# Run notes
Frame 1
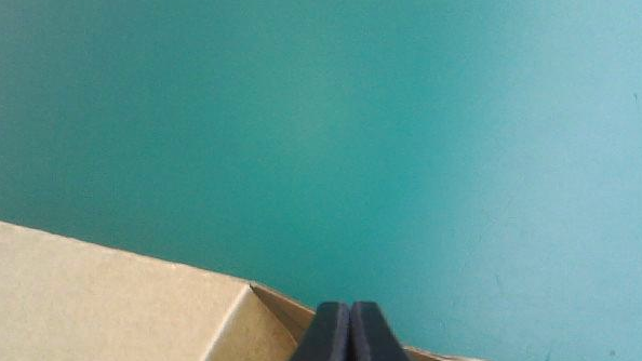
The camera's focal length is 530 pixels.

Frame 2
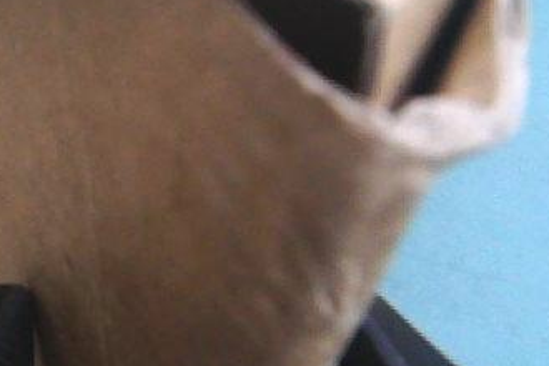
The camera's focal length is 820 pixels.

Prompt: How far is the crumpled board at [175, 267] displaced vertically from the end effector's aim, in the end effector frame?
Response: 1.0 inches up

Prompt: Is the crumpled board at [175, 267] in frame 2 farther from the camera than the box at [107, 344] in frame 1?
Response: no

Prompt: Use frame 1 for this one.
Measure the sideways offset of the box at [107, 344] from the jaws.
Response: 3.8 inches to the left

